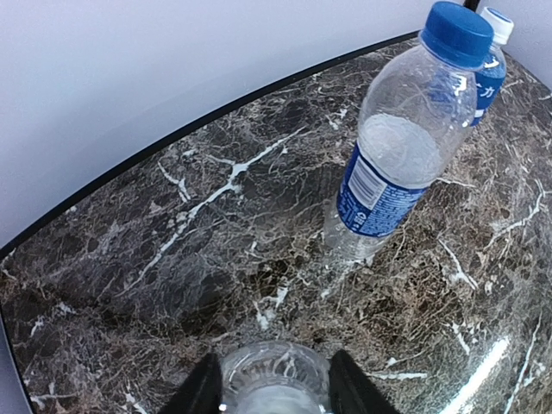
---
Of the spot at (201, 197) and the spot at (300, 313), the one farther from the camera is the spot at (201, 197).
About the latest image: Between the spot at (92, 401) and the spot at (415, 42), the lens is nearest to the spot at (92, 401).
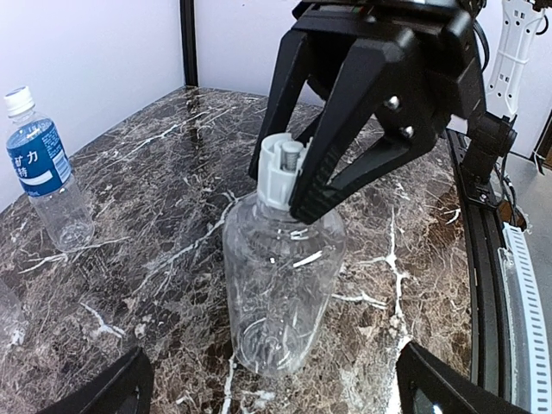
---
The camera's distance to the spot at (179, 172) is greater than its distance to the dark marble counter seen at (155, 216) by 7.5 centimetres.
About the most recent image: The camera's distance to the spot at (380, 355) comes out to 24.5 centimetres.
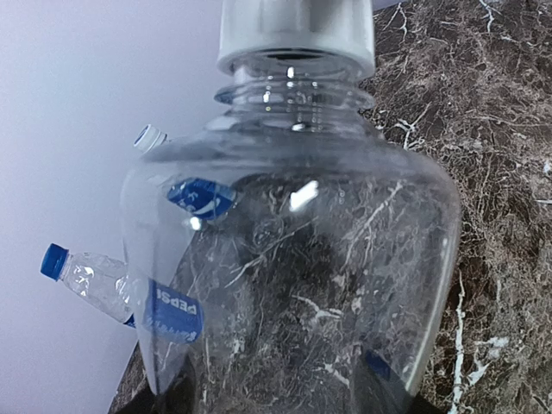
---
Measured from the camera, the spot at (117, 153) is 48.3 centimetres away.
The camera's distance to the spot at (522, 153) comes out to 20.8 centimetres.
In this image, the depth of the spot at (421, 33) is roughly 39.7 centimetres.
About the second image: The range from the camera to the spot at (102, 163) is 47.2 centimetres.
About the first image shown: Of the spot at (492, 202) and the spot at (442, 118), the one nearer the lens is the spot at (442, 118).
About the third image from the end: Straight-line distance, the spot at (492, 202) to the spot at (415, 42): 36.5 centimetres.
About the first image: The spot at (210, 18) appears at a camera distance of 28.6 centimetres.
